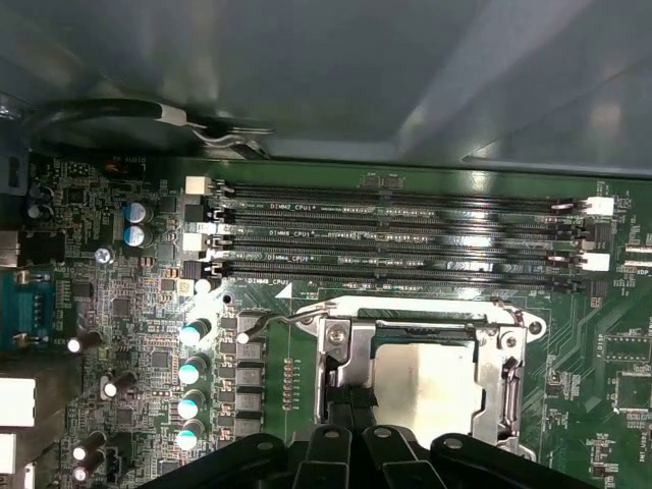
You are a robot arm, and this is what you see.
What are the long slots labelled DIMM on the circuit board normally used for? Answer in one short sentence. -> They are used to hold a computer's memory modules.
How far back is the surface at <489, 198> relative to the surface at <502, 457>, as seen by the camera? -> Approximately 0.061 meters
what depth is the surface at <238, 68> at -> Approximately 0.086 meters
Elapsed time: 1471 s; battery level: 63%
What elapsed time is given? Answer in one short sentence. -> The elapsed time is 1471 s.
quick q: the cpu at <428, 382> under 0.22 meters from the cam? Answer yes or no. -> Yes
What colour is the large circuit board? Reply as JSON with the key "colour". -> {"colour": "green"}
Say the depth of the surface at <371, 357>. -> Approximately 0.160 meters
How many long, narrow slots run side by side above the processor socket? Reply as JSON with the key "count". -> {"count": 4}
